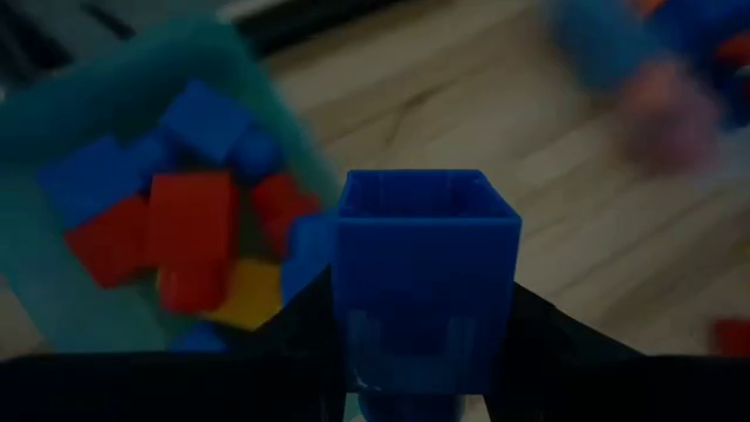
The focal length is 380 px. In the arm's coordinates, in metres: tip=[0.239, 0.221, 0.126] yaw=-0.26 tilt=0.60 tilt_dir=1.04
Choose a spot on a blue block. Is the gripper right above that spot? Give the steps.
Blue block: pixel (428, 276)
Where the gripper would land: (412, 280)
Gap right in the picture ≈ -0.009 m, after correcting for the viewing angle (in raw pixels, the point is right of the landing spot)
Gap up in the picture ≈ -0.001 m
Picture right, in the arm's axes = (cos(yaw), sin(yaw)) = (cos(-0.26), sin(-0.26)) = (0.966, -0.257)
Picture up, in the arm's axes = (-sin(yaw), cos(yaw)) = (0.257, 0.966)
Move = gap right × picture right + gap up × picture up = -0.009 × (0.966, -0.257) + (-0.001) × (0.257, 0.966) = (-0.009, 0.001) m
New position = tip + move = (0.239, 0.221) + (-0.009, 0.001) = (0.230, 0.222) m
Length of the move = √((-0.009)² + 0.001²) = 0.009 m
Lined up (within 0.02 m)? 0.009 < 0.02, so yes
